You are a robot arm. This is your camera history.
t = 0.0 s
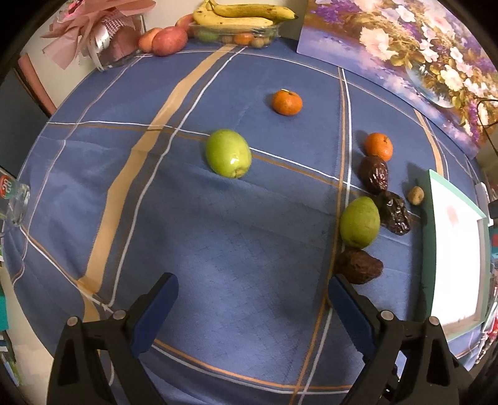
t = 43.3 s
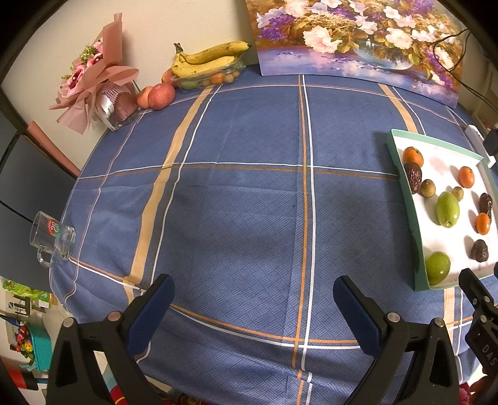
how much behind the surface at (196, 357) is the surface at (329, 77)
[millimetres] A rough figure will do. 159mm farther.
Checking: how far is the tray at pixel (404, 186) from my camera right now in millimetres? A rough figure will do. Its depth is about 181mm.
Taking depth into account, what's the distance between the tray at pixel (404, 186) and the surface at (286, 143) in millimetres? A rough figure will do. 178mm
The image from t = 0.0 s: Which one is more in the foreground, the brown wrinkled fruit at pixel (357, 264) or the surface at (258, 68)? I'd say the brown wrinkled fruit at pixel (357, 264).
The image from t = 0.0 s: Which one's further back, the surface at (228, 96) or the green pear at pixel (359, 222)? Looks like the surface at (228, 96).
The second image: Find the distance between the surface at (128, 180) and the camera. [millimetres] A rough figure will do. Roughly 310mm from the viewpoint.
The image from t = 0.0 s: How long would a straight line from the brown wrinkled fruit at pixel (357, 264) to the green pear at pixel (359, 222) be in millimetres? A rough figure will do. About 35mm, straight-line.
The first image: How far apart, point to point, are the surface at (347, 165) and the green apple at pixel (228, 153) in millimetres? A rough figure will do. Estimated: 135mm.
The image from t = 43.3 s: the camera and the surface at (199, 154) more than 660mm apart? nope
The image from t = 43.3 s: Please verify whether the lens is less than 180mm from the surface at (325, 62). nope
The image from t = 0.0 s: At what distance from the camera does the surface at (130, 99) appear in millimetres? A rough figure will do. It's roughly 208mm from the lens.
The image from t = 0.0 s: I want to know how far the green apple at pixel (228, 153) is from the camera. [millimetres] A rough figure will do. The depth is 150mm.
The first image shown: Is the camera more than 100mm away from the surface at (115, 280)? yep
